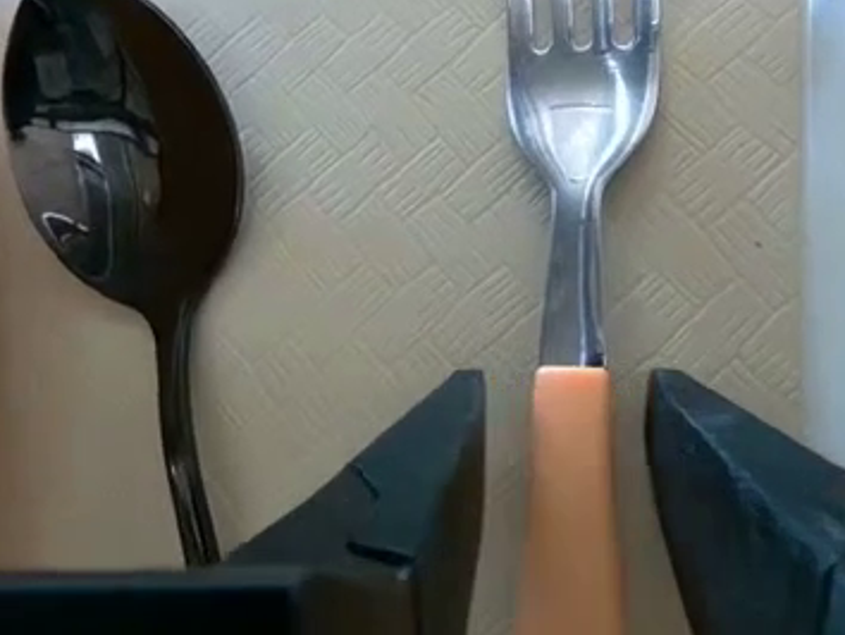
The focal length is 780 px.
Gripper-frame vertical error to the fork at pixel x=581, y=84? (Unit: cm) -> You'd move 4.2 cm up.
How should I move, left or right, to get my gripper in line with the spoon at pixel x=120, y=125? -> I'm going with left.
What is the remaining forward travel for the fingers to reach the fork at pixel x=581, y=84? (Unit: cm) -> About 2.7 cm along the axis.
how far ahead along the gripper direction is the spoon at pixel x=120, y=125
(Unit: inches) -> Around 0.9 in to go.
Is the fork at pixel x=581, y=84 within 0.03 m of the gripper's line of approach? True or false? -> False
